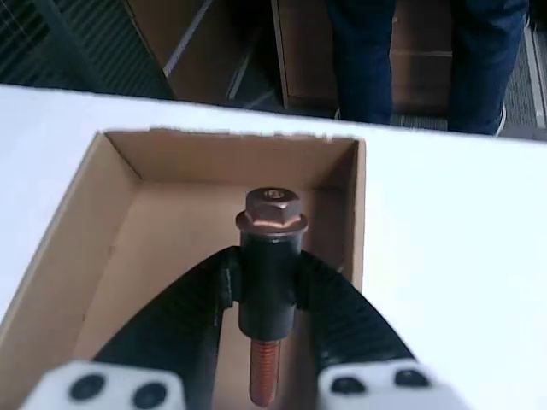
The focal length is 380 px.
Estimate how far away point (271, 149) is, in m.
0.222
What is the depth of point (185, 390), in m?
0.076
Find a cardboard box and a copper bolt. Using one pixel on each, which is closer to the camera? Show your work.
Cardboard box: pixel (155, 196), depth ≈ 26.8 cm
Copper bolt: pixel (265, 352), depth ≈ 14.2 cm
Depths: 14.2 < 26.8
Closer: copper bolt
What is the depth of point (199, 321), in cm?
9.6
